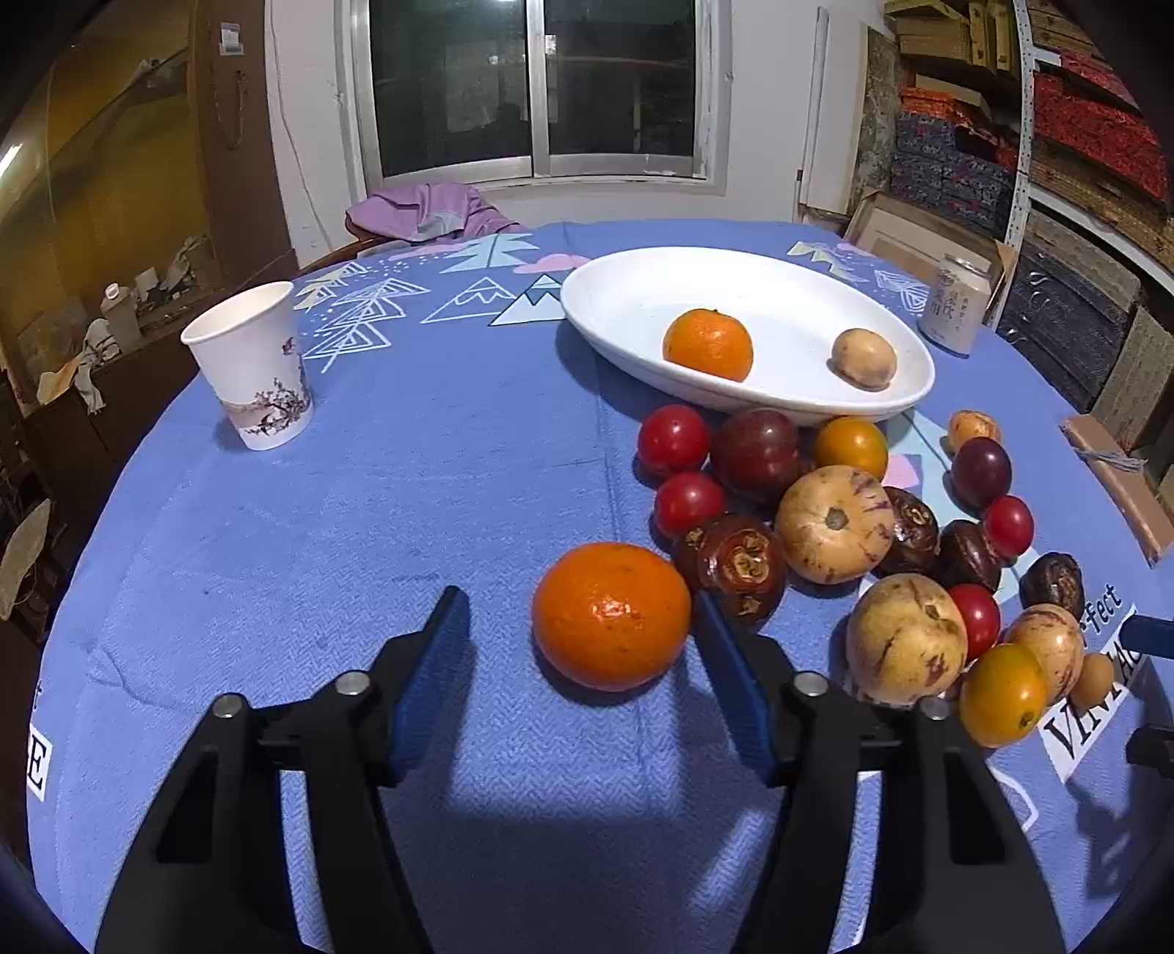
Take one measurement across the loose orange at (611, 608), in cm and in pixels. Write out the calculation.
Physical span ≈ 4.3 cm
Edge pixels: (611, 542), (611, 693)
Span in pixels = 693 − 542 = 151 px
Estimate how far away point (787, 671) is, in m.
0.078
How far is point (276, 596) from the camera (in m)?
0.150
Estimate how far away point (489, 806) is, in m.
0.102
